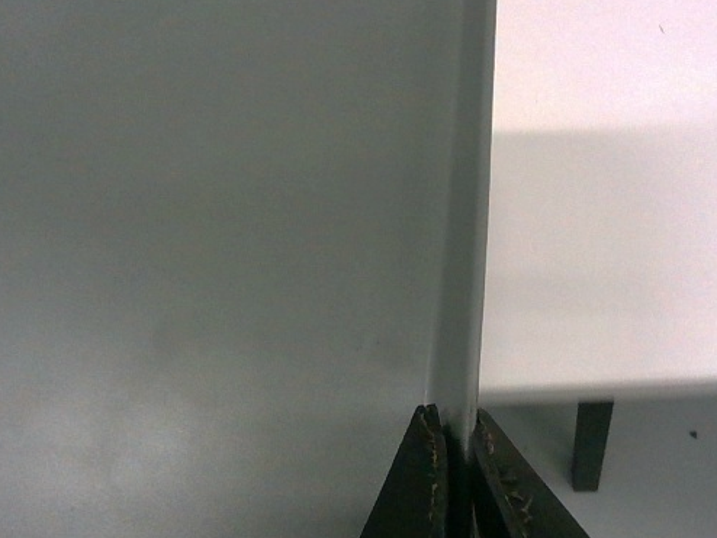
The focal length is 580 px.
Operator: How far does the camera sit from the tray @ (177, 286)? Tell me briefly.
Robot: Around 0.127 meters.
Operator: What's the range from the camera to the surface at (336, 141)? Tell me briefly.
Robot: It's roughly 0.137 meters from the lens.
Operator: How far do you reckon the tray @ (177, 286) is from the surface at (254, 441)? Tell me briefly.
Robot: They're about 0.039 meters apart.
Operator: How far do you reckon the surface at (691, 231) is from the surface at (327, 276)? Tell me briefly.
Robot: Around 0.184 meters, point to point.
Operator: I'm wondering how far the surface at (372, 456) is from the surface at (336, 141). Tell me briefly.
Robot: That's roughly 0.071 meters.
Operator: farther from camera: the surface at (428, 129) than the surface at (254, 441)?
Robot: Yes.
